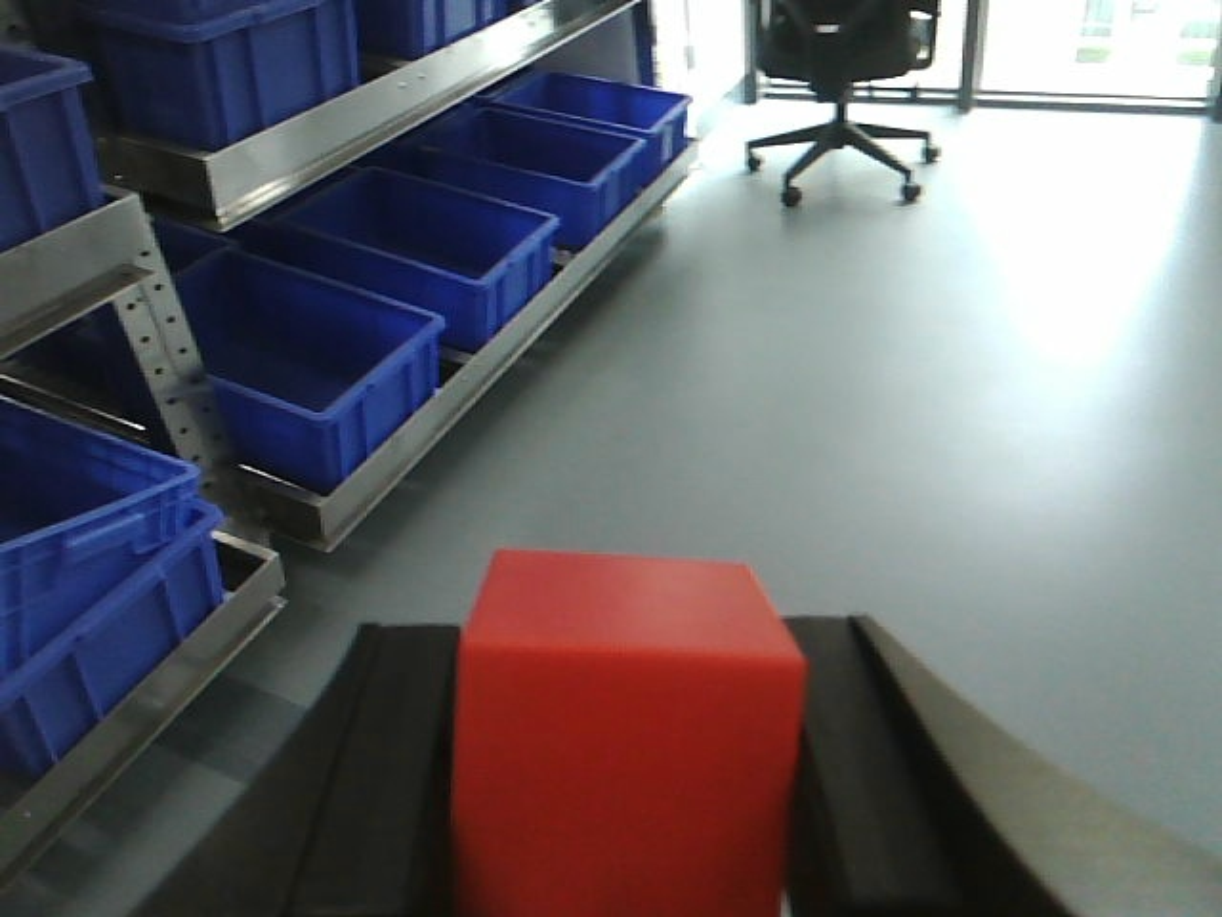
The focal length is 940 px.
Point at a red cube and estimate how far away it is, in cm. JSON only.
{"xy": [631, 715], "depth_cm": 8.7}
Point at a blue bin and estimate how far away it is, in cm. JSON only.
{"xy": [48, 167], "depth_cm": 97.4}
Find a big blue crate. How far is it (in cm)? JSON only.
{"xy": [319, 363], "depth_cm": 175.9}
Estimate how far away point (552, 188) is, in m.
2.140
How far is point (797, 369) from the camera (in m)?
2.108
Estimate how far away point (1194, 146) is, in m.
3.026
